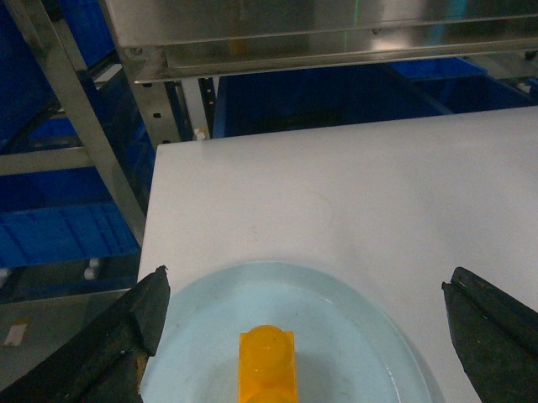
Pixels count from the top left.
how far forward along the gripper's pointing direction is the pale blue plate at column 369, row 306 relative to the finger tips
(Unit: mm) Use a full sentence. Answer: The remaining forward travel before the fingers are even with the pale blue plate at column 369, row 306 is 90 mm.
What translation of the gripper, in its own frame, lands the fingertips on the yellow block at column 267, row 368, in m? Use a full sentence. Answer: The hand-frame displacement from the fingertips to the yellow block at column 267, row 368 is 0.013 m left, 0.082 m down and 0.028 m forward.
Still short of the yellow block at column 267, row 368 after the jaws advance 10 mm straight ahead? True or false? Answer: true
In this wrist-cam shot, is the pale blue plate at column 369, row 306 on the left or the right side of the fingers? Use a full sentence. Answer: Relative to the end effector, the pale blue plate at column 369, row 306 falls on the right.
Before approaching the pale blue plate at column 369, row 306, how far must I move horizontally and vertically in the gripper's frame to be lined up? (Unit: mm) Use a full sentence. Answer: The alignment correction needed for the pale blue plate at column 369, row 306 in the tool frame is 56 mm right and 106 mm down.
